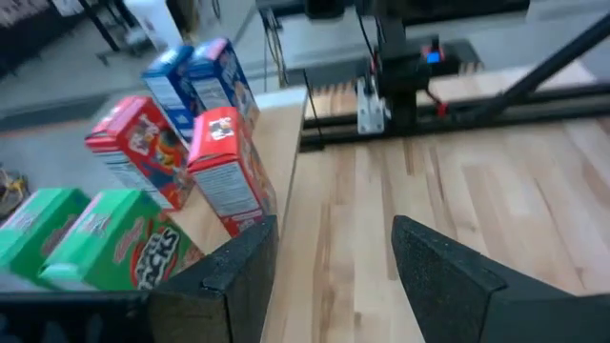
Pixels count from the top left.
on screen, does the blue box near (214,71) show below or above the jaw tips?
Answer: above
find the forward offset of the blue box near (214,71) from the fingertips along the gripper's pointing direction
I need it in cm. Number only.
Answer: 29.6
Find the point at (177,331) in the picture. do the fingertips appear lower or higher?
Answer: higher
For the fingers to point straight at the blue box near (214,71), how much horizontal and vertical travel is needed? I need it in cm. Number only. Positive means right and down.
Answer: [-12.4, -4.5]
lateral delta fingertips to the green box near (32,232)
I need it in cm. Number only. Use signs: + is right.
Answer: -21.2
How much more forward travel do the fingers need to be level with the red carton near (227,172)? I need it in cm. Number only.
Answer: 12.7
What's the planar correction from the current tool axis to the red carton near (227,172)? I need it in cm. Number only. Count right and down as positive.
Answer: [-7.2, 2.5]
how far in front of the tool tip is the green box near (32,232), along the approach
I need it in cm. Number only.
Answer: 9.8
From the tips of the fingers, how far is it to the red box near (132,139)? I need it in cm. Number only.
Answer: 28.5
